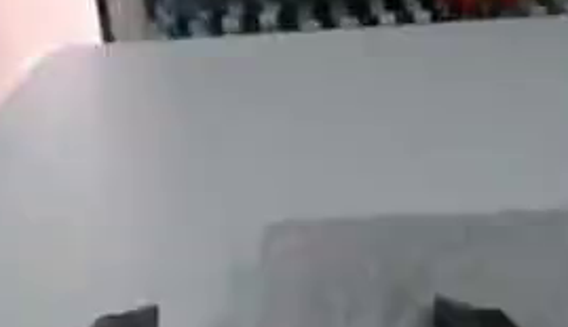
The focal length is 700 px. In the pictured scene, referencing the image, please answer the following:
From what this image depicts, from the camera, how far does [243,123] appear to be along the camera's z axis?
41.9cm

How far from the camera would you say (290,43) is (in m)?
0.544

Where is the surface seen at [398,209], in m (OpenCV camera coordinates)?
(0.052, 0.021, 0.324)

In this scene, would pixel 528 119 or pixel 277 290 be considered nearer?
pixel 277 290

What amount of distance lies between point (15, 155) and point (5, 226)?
80 millimetres

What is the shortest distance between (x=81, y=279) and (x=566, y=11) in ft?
4.180

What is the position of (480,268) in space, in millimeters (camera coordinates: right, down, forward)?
(77, 41, 278)

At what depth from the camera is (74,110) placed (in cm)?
45.5

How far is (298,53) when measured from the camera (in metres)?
0.524

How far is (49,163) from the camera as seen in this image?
0.387m

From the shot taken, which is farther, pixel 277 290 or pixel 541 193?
pixel 541 193

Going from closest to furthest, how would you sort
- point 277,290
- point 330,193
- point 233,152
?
1. point 277,290
2. point 330,193
3. point 233,152

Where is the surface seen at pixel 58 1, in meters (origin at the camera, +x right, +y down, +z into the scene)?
(-0.630, -0.453, 1.905)

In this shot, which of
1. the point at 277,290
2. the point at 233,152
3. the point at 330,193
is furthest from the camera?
the point at 233,152

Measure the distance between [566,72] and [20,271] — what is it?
0.357 m

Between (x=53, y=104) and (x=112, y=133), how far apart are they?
0.074 metres

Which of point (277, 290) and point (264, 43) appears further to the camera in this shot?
point (264, 43)

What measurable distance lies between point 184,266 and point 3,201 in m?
0.120

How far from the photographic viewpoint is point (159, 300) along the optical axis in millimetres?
274

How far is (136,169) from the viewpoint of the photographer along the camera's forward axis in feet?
1.225

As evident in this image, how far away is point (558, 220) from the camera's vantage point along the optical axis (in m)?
0.306

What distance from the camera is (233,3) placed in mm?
1410

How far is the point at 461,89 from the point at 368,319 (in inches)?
9.09
